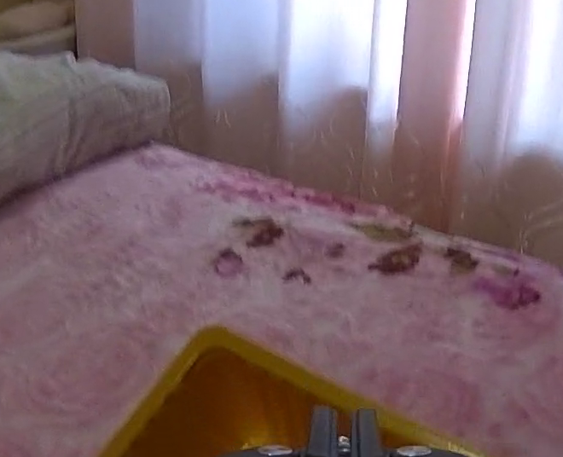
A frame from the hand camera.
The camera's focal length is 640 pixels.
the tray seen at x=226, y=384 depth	33.4 cm
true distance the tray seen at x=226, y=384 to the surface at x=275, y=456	23.9 cm
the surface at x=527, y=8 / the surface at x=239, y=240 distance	68.7 cm
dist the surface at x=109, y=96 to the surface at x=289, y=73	61.6 cm
